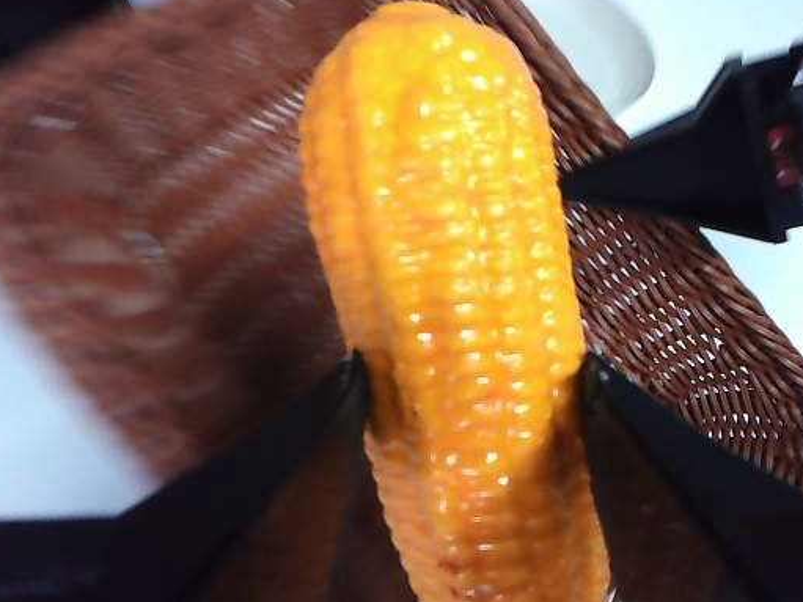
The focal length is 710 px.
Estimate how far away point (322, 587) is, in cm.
10.4
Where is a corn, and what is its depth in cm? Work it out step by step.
Pixel: (447, 278)
Edges: (342, 330), (576, 293)
Apparent span = √((576 - 342)² + (330 - 293)²) = 237 px
True span ≈ 4.3 cm
Depth = focal length × true span / apparent span = 710 × 4.3 / 237 = 12.9 cm
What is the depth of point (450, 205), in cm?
11.7
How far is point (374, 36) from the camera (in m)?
0.123
